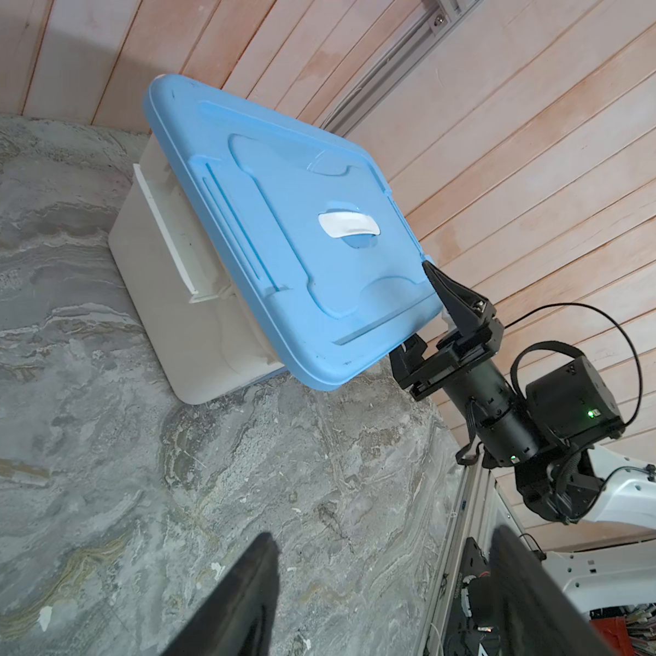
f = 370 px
<question>Question for the scene: gripper goes 500 mm ahead in its facing direction — is the blue lid at <286, 189> still beyond it?</question>
<answer>No.</answer>
<question>Which way is the blue lid at <286, 189>, left or right of the gripper jaws? Tell me briefly.</question>
<answer>Confirmed: left.</answer>
<question>How far should the fingers shift up or down, in the wrist frame, to be in line with the blue lid at <286, 189>? Tell me briefly.</question>
<answer>53 mm up in the wrist view.</answer>
